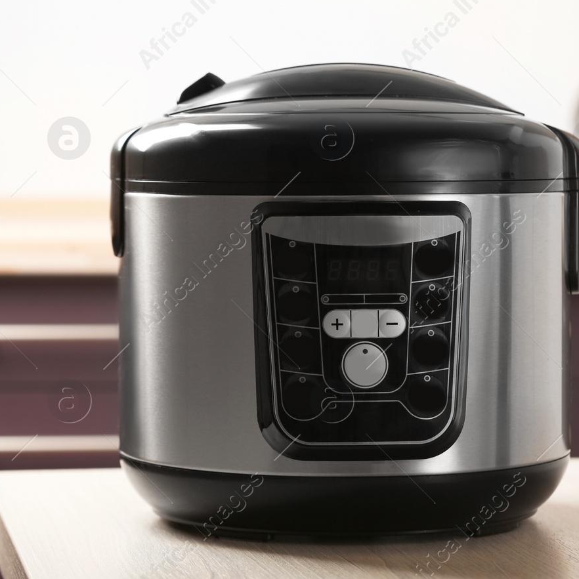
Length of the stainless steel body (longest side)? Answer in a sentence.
The estimate for the length of the stainless steel body is 269 mm.
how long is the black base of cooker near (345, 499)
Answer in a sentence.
In the real world, the longest dimension of the black base of cooker near (345, 499) is about 238 mm.
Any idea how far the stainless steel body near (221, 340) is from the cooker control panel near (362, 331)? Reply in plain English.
Straight-line distance, the stainless steel body near (221, 340) to the cooker control panel near (362, 331): 84 mm.
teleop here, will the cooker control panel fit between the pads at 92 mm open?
No
